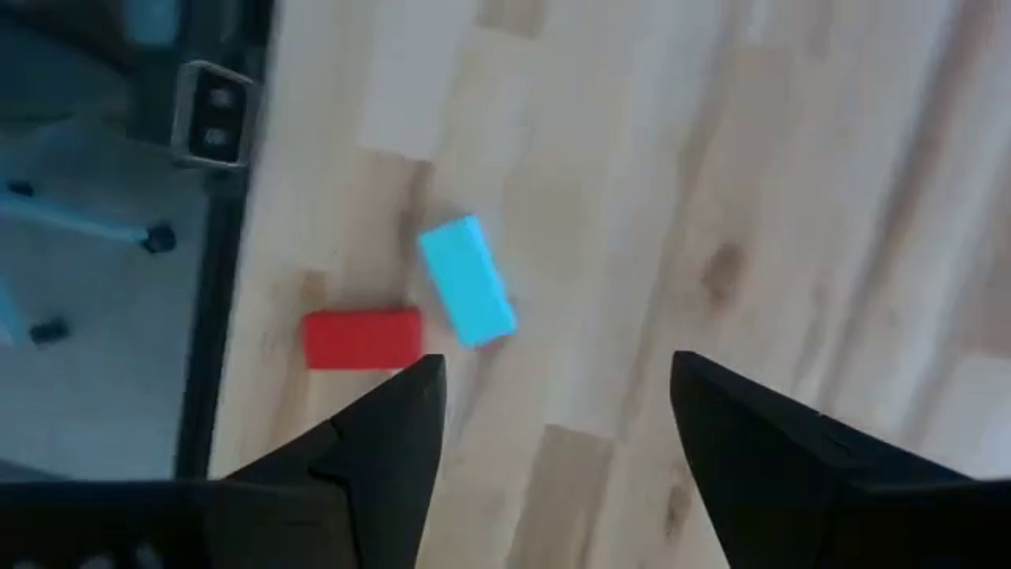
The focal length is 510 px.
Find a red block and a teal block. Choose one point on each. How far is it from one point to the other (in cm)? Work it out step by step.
Red block: at (359, 339), depth ≈ 26.4 cm
Teal block: at (465, 275), depth ≈ 25.5 cm
Difference in the image plane ≈ 6.4 cm
Depth difference = 26.4 - 25.5 = 0.9 cm
Straight-line distance = sqrt(difference in the image plane^2 + depth difference^2) = sqrt(6.4^2 + 0.9^2) = 6.5 cm
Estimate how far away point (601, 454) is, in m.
0.277
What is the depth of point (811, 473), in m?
0.063
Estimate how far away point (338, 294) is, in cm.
27.5
